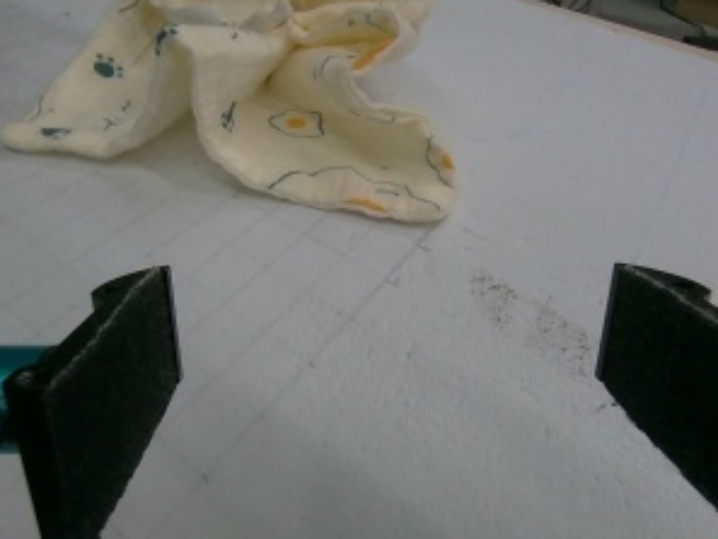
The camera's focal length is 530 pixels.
depth offset the point at (356, 508) relative to the point at (68, 528): 8cm
depth offset the point at (356, 61) relative to the point at (535, 378): 6cm
depth offset the cloth seen at (269, 93) relative to the point at (479, 416): 10cm
depth offset the point at (559, 42) relative to the point at (583, 334): 17cm
Distance (the point at (583, 334), the cloth seen at (269, 93)): 18cm
the point at (479, 416) to the point at (68, 528) dist: 13cm
the point at (535, 378) distance from the point at (356, 61): 15cm
